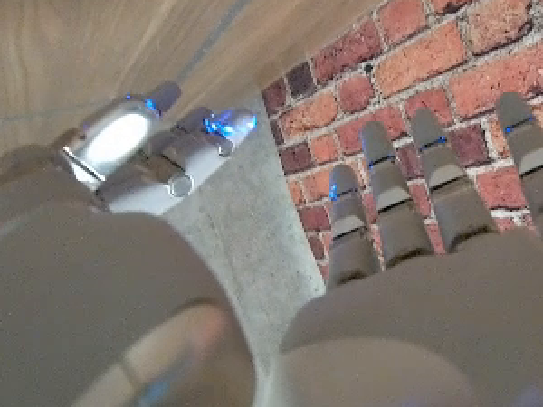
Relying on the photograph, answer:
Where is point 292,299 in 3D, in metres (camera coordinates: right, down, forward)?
(0.060, 0.215, 1.027)

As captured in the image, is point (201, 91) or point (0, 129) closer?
point (0, 129)

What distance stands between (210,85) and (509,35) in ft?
1.681

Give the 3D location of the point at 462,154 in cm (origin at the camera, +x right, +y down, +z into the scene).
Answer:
(28.6, -6.7, 55.7)

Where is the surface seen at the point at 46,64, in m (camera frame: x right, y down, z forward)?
(-0.230, -0.138, 0.483)

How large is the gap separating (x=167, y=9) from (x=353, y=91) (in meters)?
0.370

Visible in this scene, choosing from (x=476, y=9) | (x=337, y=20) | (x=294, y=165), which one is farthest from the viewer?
(x=294, y=165)

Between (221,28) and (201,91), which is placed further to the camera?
(201,91)

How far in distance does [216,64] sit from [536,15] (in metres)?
0.464

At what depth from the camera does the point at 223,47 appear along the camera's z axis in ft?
1.942

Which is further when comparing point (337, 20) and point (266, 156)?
point (266, 156)

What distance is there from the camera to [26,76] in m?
0.498

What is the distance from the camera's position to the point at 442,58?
53.4 centimetres

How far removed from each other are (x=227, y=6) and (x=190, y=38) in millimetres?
79

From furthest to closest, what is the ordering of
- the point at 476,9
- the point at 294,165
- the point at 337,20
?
1. the point at 294,165
2. the point at 337,20
3. the point at 476,9

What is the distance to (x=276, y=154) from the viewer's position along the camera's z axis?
100.3 cm

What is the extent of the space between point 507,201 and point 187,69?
1.672ft

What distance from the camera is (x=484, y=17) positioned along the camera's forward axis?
1.513 ft

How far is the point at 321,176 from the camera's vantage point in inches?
34.31

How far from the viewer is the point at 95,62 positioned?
1.691ft

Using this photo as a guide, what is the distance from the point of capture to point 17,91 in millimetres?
531

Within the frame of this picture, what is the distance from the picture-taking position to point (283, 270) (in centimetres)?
102.6

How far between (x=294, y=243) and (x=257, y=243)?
0.088 metres
